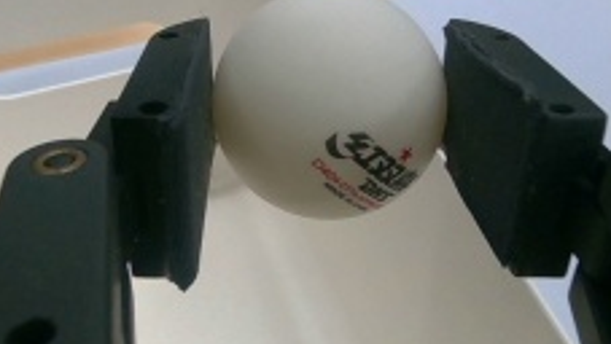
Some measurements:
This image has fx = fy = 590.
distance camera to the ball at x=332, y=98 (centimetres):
10.1
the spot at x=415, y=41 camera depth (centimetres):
10.9
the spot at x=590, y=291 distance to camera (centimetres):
8.3
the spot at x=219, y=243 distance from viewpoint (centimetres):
30.6
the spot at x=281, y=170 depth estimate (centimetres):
10.6
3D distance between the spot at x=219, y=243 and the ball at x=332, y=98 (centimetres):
21.6
